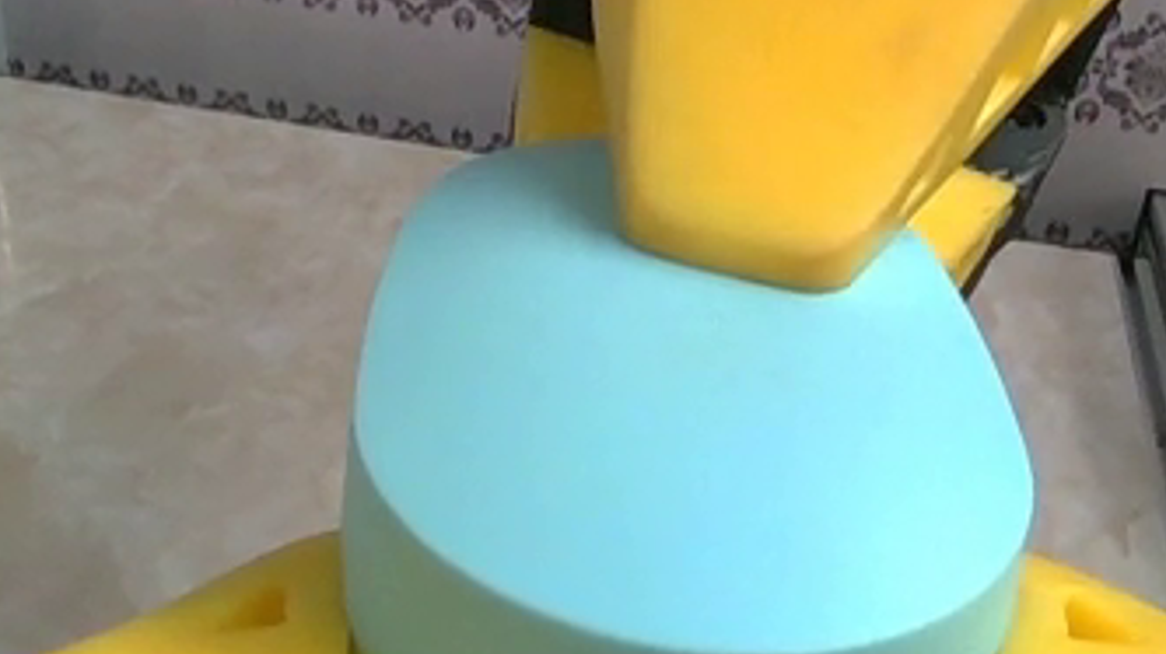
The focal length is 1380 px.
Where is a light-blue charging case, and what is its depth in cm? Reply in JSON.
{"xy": [688, 522], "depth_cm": 6.7}
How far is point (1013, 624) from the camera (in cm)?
7.8
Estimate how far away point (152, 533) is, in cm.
49.2
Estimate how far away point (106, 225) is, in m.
0.664
